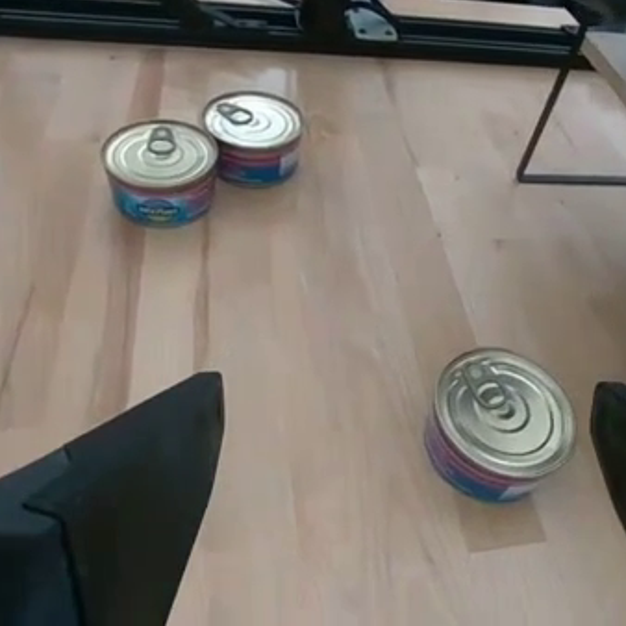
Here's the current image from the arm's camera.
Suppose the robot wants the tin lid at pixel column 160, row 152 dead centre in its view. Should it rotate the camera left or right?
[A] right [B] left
B
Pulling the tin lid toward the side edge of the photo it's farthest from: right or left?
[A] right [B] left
A
